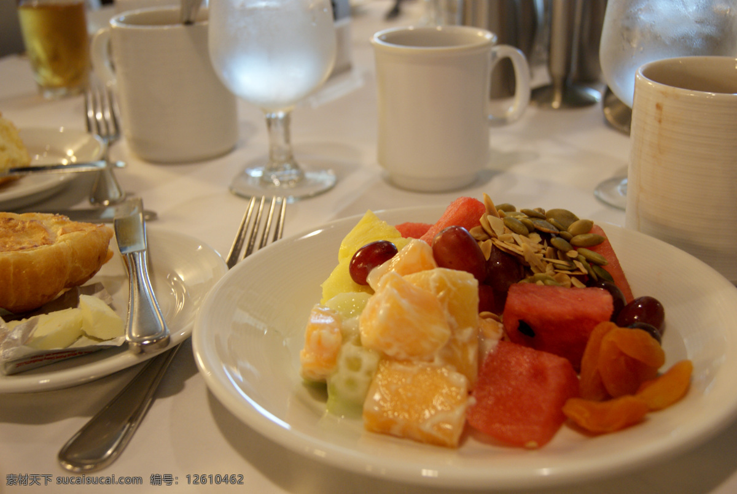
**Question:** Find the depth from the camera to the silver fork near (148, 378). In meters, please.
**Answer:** Somewhere near 0.39 m.

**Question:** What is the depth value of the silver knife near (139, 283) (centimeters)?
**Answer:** 43 cm.

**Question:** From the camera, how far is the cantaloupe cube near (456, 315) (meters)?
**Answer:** Close to 0.36 m.

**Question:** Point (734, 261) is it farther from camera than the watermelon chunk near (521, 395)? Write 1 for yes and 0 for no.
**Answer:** 1

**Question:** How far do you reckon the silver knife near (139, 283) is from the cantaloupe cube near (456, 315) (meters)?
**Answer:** Roughly 0.16 m.

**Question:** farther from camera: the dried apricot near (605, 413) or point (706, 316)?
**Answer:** It would be point (706, 316).

